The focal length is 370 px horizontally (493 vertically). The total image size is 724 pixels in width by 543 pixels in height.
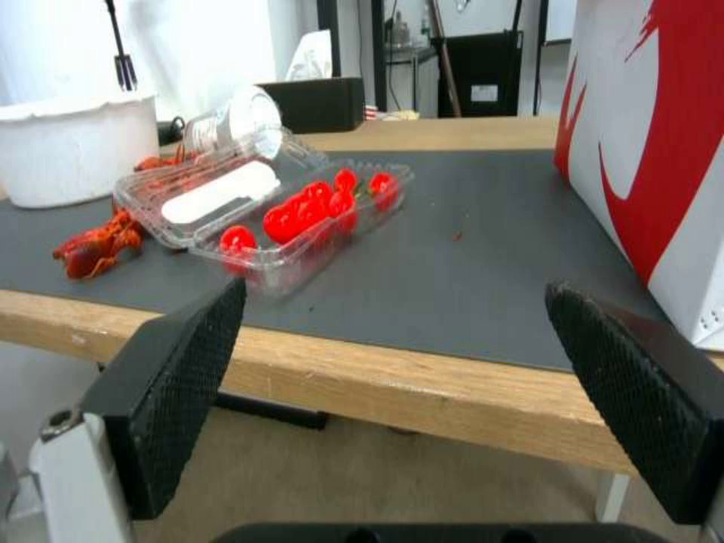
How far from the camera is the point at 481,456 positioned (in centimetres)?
111.2

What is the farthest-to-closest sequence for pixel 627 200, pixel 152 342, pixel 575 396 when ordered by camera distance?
pixel 627 200 > pixel 575 396 > pixel 152 342

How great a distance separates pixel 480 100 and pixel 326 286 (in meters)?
2.619

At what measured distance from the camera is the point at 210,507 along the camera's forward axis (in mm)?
1058

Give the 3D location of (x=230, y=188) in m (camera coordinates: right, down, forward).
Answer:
(-0.138, -0.066, 0.380)

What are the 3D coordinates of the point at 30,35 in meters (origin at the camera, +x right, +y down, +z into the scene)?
(-0.921, -0.496, 1.012)

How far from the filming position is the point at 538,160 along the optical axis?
0.471 meters

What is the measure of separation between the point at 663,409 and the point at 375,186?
311mm

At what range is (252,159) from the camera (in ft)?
1.438

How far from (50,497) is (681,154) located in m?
0.257

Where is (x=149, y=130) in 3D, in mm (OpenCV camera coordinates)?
(-319, -160, 546)

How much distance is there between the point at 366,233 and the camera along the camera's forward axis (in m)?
0.334

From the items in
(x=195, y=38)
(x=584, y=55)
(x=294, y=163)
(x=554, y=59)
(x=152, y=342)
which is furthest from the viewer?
(x=554, y=59)

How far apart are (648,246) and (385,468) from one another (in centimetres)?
100.6

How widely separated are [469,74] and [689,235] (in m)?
2.638

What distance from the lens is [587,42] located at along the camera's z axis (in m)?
0.301

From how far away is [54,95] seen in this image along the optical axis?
1058 millimetres

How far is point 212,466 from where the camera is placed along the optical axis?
1.159m

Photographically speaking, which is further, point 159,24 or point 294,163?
point 159,24

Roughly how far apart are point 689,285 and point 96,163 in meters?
0.608

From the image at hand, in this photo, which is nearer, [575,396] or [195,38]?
[575,396]

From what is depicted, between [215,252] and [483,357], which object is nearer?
[483,357]

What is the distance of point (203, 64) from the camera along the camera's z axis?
2.871 ft
